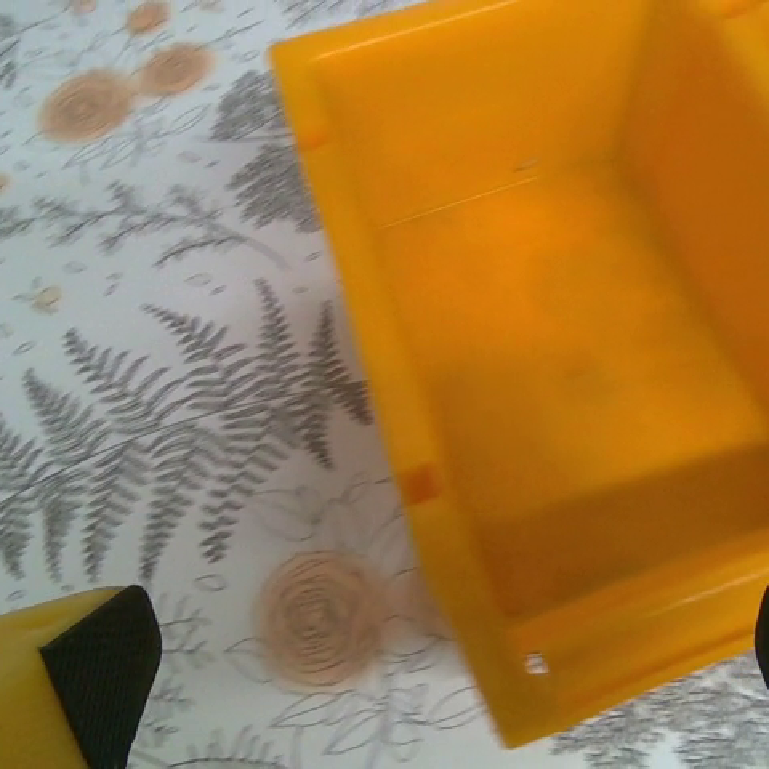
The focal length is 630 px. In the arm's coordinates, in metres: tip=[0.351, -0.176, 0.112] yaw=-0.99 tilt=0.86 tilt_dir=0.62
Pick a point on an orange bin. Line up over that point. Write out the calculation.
Orange bin: at (648, 295)
Where the gripper would land: (464, 624)
Error right in the picture: about 0.063 m
Error up in the picture: about 0.107 m
Picture right, in the arm's axes = (cos(yaw), sin(yaw)) = (cos(-0.99), sin(-0.99)) = (0.549, -0.836)
Picture up, in the arm's axes = (-sin(yaw), cos(yaw)) = (0.836, 0.549)
Move = error right * picture right + error up * picture up = 0.063 * (0.549, -0.836) + 0.107 * (0.836, 0.549) = (0.124, 0.006) m
New position = tip + move = (0.351, -0.176) + (0.124, 0.006) = (0.475, -0.170) m
Distance to move = sqrt(0.124^2 + 0.006^2) = 0.124 m
Lined up before the move (within 0.02 m)? 0.124 >= 0.02, so no
